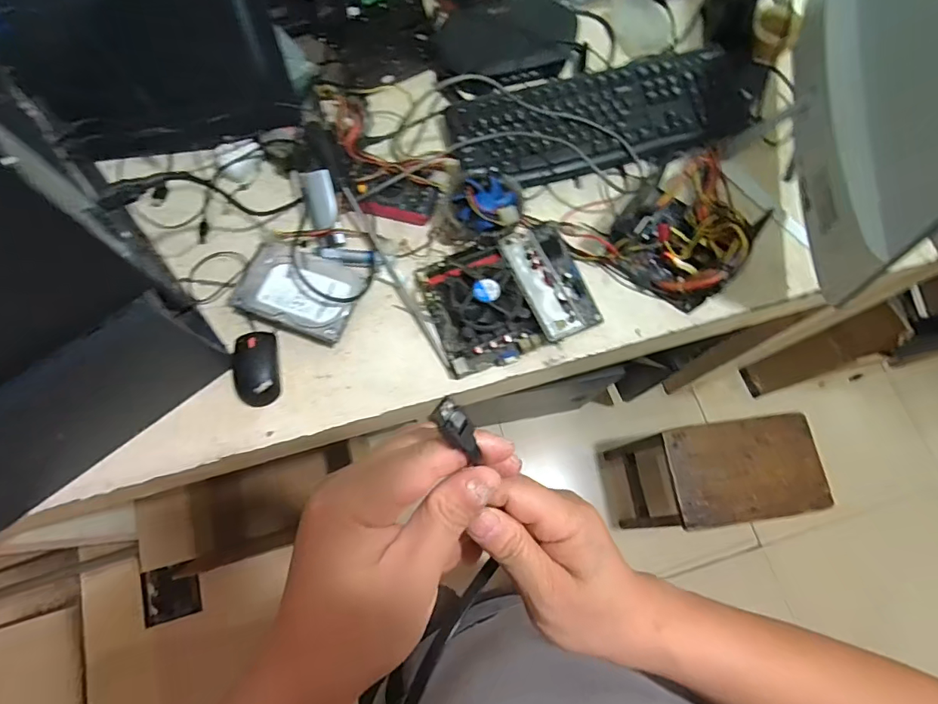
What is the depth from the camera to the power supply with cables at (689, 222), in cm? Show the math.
Edge pixels: (716, 158), (611, 267)
Physical size across the view ≈ 21.1 cm
Apparent size = sqrt((716 - 611)^2 + (267 - 158)^2) = 151 px
Focal length ≈ 480 px
Depth = focal length * physical size / apparent size = 480 * 21.1 / 151 = 67.1 cm
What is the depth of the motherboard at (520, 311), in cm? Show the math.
Edge pixels: (434, 327), (578, 267)
Physical size across the view ≈ 21.0 cm
Apparent size = sqrt((578 - 434)^2 + (327 - 267)^2) = 156 px
Depth = focal length * physical size / apparent size = 480 * 21.0 / 156 = 64.6 cm
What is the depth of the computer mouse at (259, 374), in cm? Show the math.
Edge pixels: (252, 331), (259, 407)
Physical size across the view ≈ 10.0 cm
Apparent size = sqrt((259 - 252)^2 + (407 - 331)^2) = 76 px
Depth = focal length * physical size / apparent size = 480 * 10.0 / 76 = 63.2 cm
